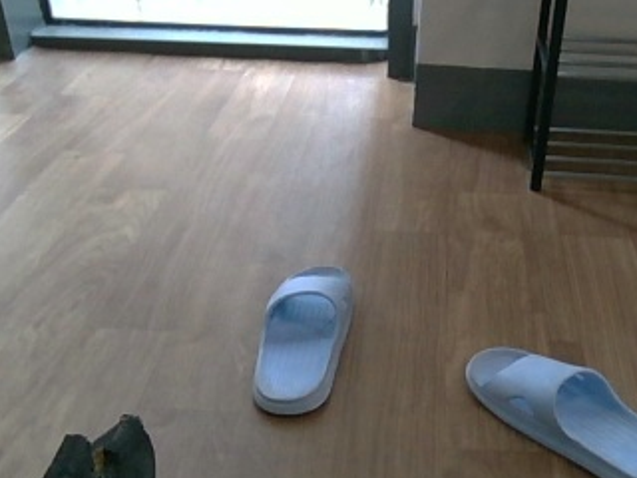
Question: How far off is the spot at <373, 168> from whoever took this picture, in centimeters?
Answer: 131 centimeters

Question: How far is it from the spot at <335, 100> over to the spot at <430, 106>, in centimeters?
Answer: 25 centimeters

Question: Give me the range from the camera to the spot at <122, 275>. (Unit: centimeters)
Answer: 105 centimeters

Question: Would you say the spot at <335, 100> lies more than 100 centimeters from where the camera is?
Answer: Yep

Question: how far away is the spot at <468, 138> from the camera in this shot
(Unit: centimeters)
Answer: 139 centimeters

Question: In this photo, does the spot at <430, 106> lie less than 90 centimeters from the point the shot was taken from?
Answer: Nope

